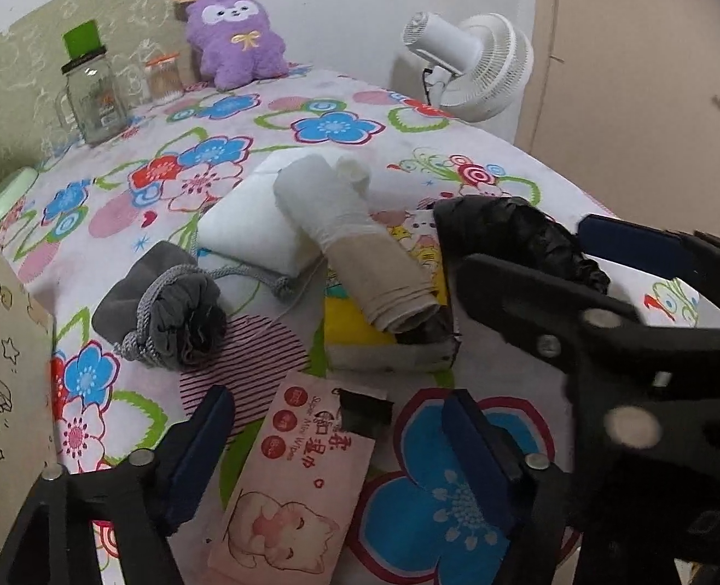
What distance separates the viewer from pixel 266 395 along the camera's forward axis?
124 mm

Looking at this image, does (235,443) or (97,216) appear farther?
(97,216)

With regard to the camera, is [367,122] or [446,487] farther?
[367,122]

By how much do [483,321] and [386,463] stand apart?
0.06 metres

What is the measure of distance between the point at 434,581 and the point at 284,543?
5.2 cm

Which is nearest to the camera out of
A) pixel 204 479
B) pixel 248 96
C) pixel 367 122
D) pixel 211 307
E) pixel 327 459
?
pixel 204 479

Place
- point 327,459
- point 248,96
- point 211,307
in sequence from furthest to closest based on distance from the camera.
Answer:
point 248,96
point 211,307
point 327,459

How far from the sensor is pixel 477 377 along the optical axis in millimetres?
129

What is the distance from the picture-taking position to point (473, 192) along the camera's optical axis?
0.21 m

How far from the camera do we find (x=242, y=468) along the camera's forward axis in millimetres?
105

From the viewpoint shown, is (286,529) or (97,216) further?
(97,216)

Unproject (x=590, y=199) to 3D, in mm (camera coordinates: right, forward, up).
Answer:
(186, 217, 75)

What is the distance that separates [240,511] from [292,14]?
73.2 centimetres

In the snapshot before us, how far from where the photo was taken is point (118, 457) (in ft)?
0.33

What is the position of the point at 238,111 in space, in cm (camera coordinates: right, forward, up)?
(-13.5, 32.6, 20.8)

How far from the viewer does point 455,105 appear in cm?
62.0

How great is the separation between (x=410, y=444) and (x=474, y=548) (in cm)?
4.7

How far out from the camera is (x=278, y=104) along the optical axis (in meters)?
0.33

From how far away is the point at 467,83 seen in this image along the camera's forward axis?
58.2 centimetres

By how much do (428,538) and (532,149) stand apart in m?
1.31

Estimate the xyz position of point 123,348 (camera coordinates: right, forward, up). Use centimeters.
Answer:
(-9.0, 10.4, -2.1)

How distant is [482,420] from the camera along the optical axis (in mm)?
90

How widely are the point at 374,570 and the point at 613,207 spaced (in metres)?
1.19
